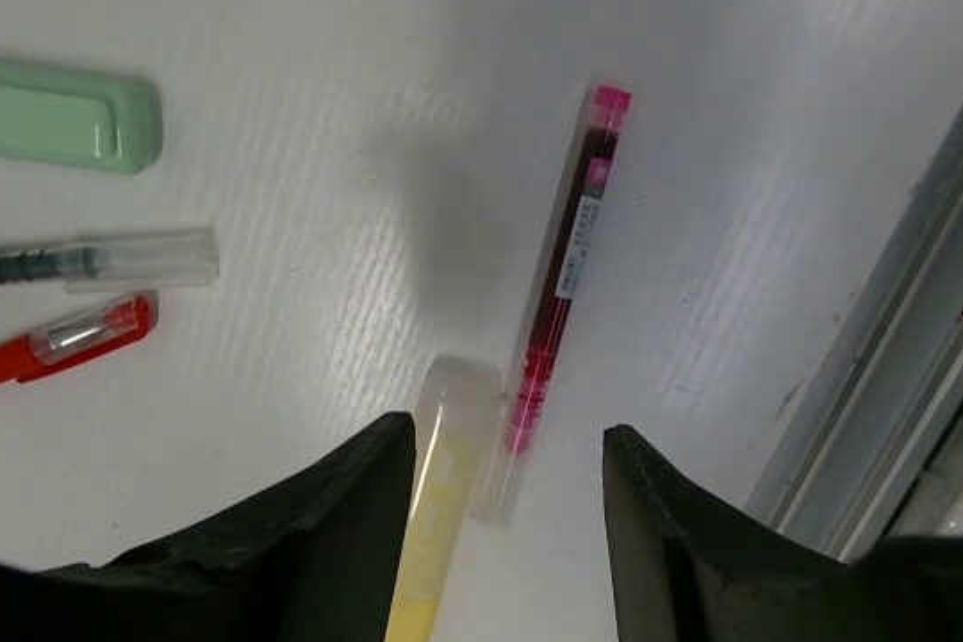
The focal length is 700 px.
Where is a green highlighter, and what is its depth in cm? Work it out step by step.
Pixel: (63, 116)
Opposite edges: (54, 164), (67, 67)
Size in the image = sqrt((67 - 54)^2 + (164 - 67)^2) = 98 px
Physical size ≈ 2.6 cm
Depth = focal length * physical size / size in the image = 700 * 2.6 / 98 = 18.6 cm
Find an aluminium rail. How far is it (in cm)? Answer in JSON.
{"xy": [926, 316], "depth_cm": 22.3}
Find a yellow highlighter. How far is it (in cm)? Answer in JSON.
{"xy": [425, 546], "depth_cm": 23.0}
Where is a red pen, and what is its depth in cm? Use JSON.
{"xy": [52, 343], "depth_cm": 20.5}
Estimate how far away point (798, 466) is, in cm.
23.8
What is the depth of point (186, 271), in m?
0.20
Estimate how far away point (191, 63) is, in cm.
18.3
